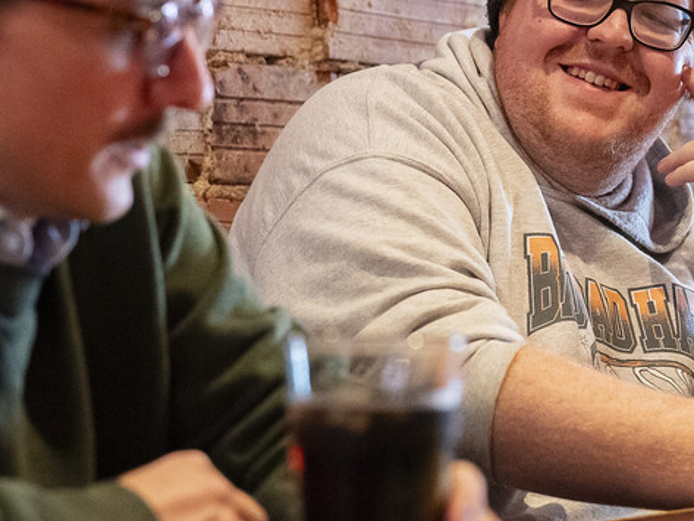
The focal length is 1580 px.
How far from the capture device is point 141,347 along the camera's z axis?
1245 millimetres

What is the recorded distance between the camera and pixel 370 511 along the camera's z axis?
754mm

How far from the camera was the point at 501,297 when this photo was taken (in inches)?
73.4

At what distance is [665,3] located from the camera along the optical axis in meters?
2.04

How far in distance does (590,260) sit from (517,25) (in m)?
0.32

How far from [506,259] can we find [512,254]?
0.01 meters

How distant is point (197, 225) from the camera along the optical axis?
1.33 m

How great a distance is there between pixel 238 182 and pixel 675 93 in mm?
621

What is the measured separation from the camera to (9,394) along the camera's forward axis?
1.10 m

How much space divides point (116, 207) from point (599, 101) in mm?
1069

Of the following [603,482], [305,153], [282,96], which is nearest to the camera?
[603,482]

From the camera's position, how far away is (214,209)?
7.35 feet

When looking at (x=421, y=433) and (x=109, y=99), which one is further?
(x=109, y=99)

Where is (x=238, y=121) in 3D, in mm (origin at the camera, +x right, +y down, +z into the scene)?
(-156, -200, 2266)

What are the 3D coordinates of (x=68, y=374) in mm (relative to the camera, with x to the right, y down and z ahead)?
(-208, 86, 1171)

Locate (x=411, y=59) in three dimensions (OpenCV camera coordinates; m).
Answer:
(0.10, -0.31, 2.45)

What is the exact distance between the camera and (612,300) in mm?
1995

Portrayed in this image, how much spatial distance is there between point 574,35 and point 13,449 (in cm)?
115

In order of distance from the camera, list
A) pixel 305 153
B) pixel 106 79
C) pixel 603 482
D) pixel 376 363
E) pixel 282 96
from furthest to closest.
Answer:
pixel 282 96 > pixel 305 153 > pixel 603 482 > pixel 106 79 > pixel 376 363

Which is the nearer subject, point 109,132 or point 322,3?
point 109,132

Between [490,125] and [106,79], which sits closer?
[106,79]

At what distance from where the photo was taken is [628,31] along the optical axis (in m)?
2.04

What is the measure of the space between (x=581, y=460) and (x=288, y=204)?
0.48 metres
